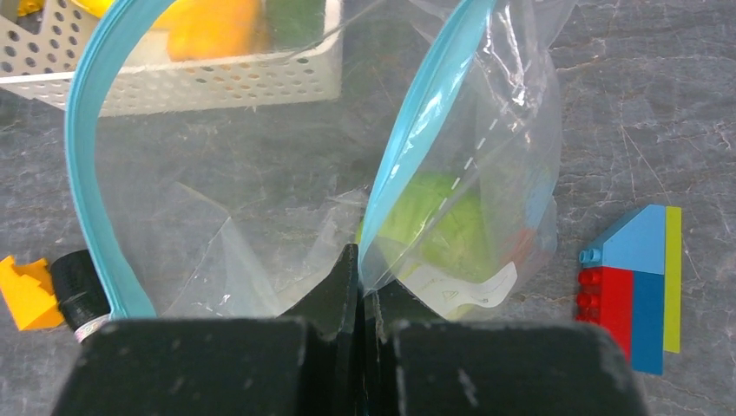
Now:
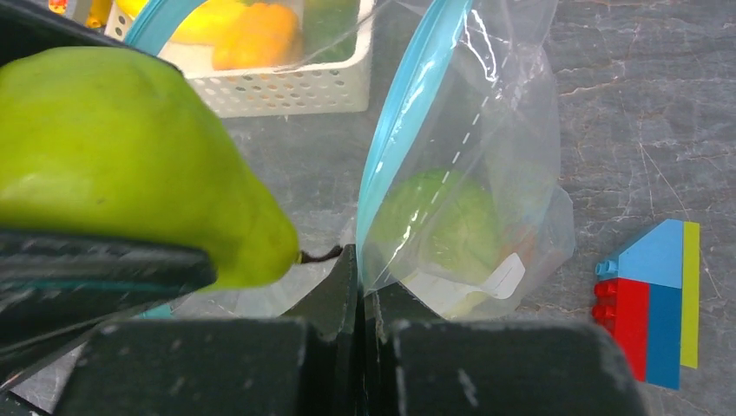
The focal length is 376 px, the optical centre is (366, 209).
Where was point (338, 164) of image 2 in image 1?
[313, 157]
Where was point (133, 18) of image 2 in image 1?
[75, 1]
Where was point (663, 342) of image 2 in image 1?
[647, 329]
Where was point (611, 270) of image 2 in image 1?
[595, 259]
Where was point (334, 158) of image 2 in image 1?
[308, 150]
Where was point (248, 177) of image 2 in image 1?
moved
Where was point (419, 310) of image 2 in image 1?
on the gripper
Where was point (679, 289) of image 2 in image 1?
[661, 275]
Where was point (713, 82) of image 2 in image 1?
[693, 59]
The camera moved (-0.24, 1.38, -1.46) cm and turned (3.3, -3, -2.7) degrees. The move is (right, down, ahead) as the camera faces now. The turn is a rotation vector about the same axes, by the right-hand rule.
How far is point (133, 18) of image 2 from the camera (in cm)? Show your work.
Same point in image 1: (75, 1)
Lens distortion: small
With the camera's turn undone = (75, 1) rotated by (-3.3, 3, 2.7) degrees = (122, 23)
Disparity in x = 122 − 133 = -11 px
Pixels from centre = 122 − 366 = -244 px
Depth = (focal length × move right − pixels from centre × move ahead) ÷ disparity = (376 × (-0.24) − (-244) × (-1.46)) ÷ (-11) = (-90.24 − 356.24) ÷ (-11) = -446.48 ÷ (-11) = 40.6 cm
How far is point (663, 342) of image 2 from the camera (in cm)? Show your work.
Same point in image 1: (647, 329)
Lens distortion: small
With the camera's turn undone = (647, 329) rotated by (-3.3, 3, 2.7) degrees = (679, 374)
Disparity in y = 374 − 342 = 32 px
Pixels from centre = 374 − 209 = 165 px
Depth = (focal length × move down − pixels from centre × move ahead) ÷ disparity = (376 × 1.38 − 165 × (-1.46)) ÷ 32 = (518.88 − (-240.9)) ÷ 32 = 759.78 ÷ 32 = 23.7 cm
